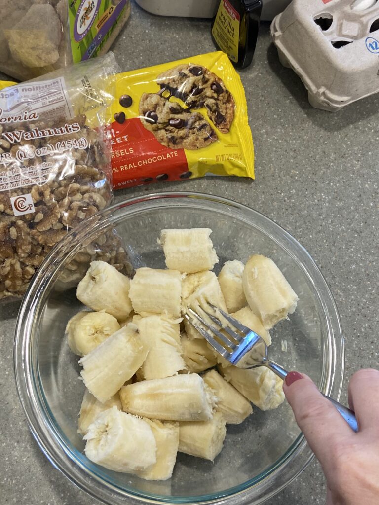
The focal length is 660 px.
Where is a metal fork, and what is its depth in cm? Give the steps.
Pixel: (245, 347)
Opposite edges: (187, 309), (357, 423)
Size in pixels = sqrt((357 - 187)**2 + (423 - 309)**2) = 205 px
True size ~ 16.3 cm
Distance from the camera = focal length * true size / size in pixels = 660 * 16.3 / 205 = 52.5 cm
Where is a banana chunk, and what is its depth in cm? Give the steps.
Pixel: (170, 399)
Opposite edges: (121, 398), (215, 399)
Size in pixels = sqrt((215 - 121)**2 + (399 - 398)**2) = 94 px
True size ~ 7.5 cm
Distance from the camera = focal length * true size / size in pixels = 660 * 7.5 / 94 = 52.7 cm
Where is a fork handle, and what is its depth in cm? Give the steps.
Pixel: (338, 406)
Opposite edges: (265, 361), (357, 422)
Size in pixels = sqrt((357 - 265)**2 + (422 - 361)**2) = 110 px
True size ~ 7.5 cm
Distance from the camera = focal length * true size / size in pixels = 660 * 7.5 / 110 = 45.0 cm
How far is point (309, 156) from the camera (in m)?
0.677
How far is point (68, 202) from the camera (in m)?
0.558
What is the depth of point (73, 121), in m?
0.578
